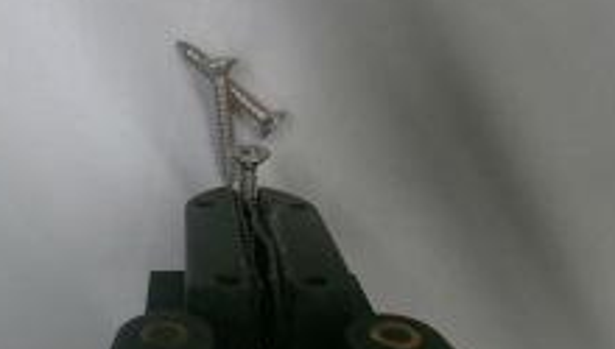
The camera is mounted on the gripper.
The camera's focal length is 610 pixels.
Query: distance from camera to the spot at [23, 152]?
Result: The camera sees the spot at [23, 152] at a depth of 11.2 cm.
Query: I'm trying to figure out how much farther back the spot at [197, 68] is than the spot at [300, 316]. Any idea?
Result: The extra depth of the spot at [197, 68] over the spot at [300, 316] is 4.2 cm.
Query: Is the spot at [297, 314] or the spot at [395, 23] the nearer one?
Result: Of the spot at [297, 314] and the spot at [395, 23], nearest the camera position is the spot at [297, 314].
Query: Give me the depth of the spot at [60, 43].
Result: In camera coordinates, the spot at [60, 43] has a depth of 11.2 cm.
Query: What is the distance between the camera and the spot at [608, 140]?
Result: In this image, the depth of the spot at [608, 140] is roughly 13.3 cm.
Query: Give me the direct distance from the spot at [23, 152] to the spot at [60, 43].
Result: From the spot at [23, 152] to the spot at [60, 43] it is 2.2 cm.
